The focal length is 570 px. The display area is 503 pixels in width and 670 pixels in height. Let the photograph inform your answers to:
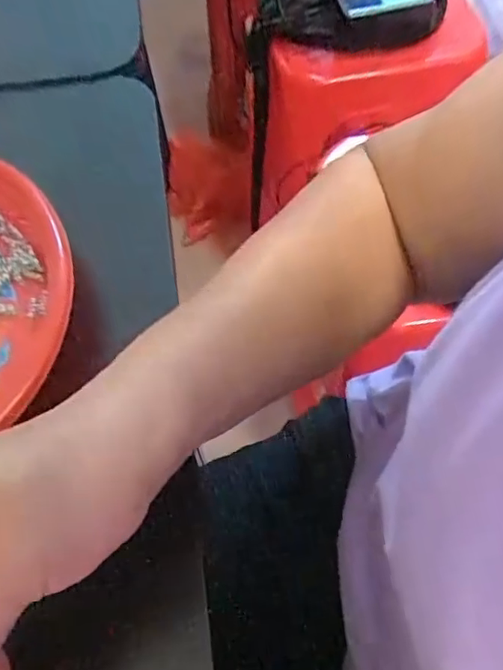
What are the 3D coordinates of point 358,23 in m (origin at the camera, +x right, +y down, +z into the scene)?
(0.154, -0.408, 0.912)

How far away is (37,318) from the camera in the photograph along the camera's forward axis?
1.042 ft

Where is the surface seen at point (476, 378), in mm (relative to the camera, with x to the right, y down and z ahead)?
(81, 18, 203)

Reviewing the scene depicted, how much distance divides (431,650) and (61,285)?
254mm

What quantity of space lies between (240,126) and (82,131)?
0.715m

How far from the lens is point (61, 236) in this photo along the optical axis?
1.053 feet

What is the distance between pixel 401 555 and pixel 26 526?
15.3 cm

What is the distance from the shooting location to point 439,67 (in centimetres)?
95.9

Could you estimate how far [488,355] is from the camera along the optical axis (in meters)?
0.201

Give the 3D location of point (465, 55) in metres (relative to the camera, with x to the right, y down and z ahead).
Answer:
(0.331, -0.401, 0.978)

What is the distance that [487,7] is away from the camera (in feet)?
4.229

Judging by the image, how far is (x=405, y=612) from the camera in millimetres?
225

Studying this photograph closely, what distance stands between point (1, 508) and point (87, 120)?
0.344 meters

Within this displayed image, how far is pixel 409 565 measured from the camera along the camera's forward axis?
0.223 metres

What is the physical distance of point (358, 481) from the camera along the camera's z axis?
1.070ft

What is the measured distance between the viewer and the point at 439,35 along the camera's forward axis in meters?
0.926
